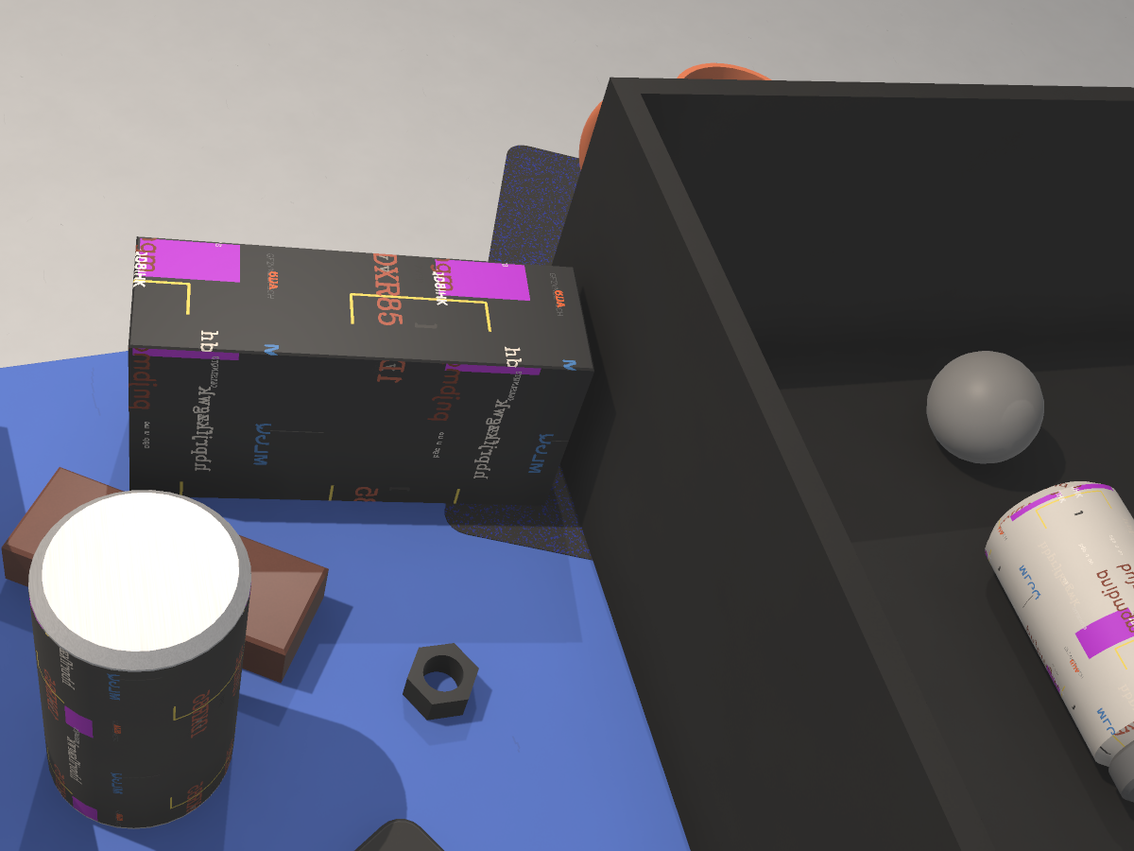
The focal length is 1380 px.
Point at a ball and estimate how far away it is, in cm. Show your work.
Pixel: (985, 407)
Endpoints: (927, 407), (1043, 407)
Apparent size = 1043 − 927 = 116 px
Physical size ≈ 5.5 cm
Distance from the camera = focal length × physical size / apparent size = 1380 × 5.5 / 116 = 65.4 cm
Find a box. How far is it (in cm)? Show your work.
Pixel: (351, 374)
Endpoints: (128, 364), (584, 396)
Apparent size = √((584 − 128)² + (396 − 364)²) = 457 px
Physical size ≈ 18.0 cm
Distance from the camera = focal length × physical size / apparent size = 1380 × 18.0 / 457 = 54.4 cm
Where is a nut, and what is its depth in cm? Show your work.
Pixel: (449, 666)
Endpoints: (426, 719), (454, 643)
Apparent size = √((454 − 426)² + (719 − 643)²) = 81 px
Physical size ≈ 3.2 cm
Distance from the camera = focal length × physical size / apparent size = 1380 × 3.2 / 81 = 54.5 cm
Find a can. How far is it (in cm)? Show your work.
Pixel: (139, 653)
Endpoints: (36, 659), (242, 659)
Apparent size = 242 − 36 = 206 px
Physical size ≈ 6.2 cm
Distance from the camera = focal length × physical size / apparent size = 1380 × 6.2 / 206 = 41.5 cm
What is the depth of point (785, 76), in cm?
204.6
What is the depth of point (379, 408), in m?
0.561
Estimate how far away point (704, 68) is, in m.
0.691
